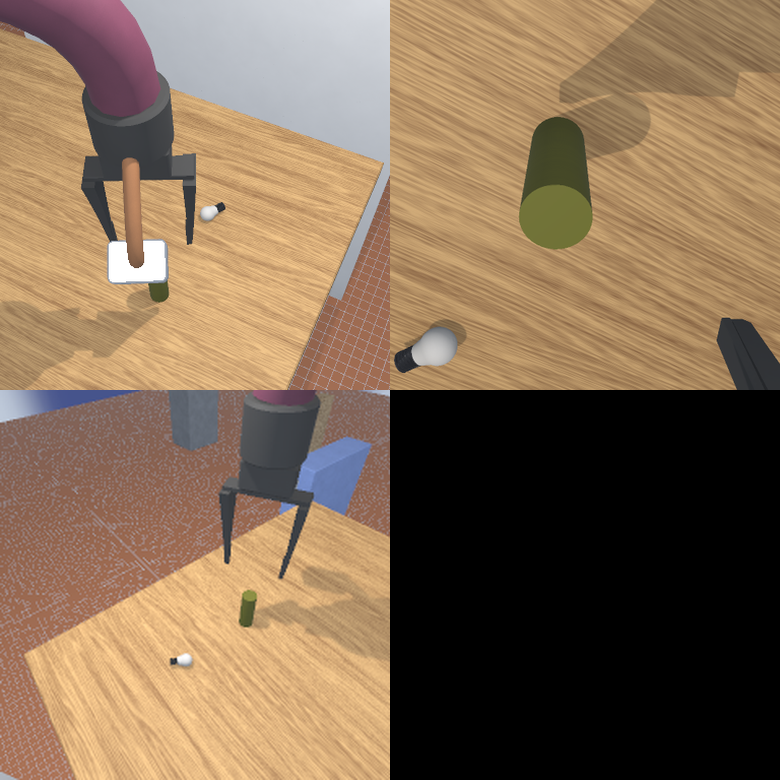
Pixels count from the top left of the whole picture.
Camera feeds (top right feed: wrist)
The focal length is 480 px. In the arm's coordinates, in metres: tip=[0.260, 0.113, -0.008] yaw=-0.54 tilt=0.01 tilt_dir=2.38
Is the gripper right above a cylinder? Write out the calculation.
Cylinder: pixel (556, 186)
Going straight down, the gripper lands at: (553, 211)
Error right in the picture ~ 0.001 m
Error up in the picture ~ 0.009 m
Picture right, in the arm's axes = (cos(yaw), sin(yaw)) = (cos(-0.54), sin(-0.54)) = (0.858, -0.514)
Picture up, in the arm's axes = (-sin(yaw), cos(yaw)) = (0.514, 0.858)
Move = error right * picture right + error up * picture up = 0.001 * (0.858, -0.514) + 0.009 * (0.514, 0.858) = (0.005, 0.007) m
Goal = tip + move = (0.260, 0.113) + (0.005, 0.007) = (0.265, 0.120) m
Length of the move = sqrt(0.005**2 + 0.007**2) = 0.009 m
Lined up (within 0.02 m)? 0.009 < 0.02, so yes
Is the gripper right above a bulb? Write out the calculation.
Bulb: pixel (428, 350)
Going straight down, the gripper lands at: (553, 211)
Error right in the picture ~ -0.063 m
Error up in the picture ~ -0.111 m
Picture right, in the arm's axes = (cos(yaw), sin(yaw)) = (cos(-0.54), sin(-0.54)) = (0.858, -0.514)
Picture up, in the arm's axes = (-sin(yaw), cos(yaw)) = (0.514, 0.858)
Move = error right * picture right + error up * picture up = -0.063 * (0.858, -0.514) + (-0.111) * (0.514, 0.858) = (-0.111, -0.063) m
Goal = tip + move = (0.260, 0.113) + (-0.111, -0.063) = (0.149, 0.050) m
Length of the move = sqrt((-0.111)**2 + (-0.063)**2) = 0.128 m
Lined up (within 0.02 m)? 0.128 >= 0.02, so no
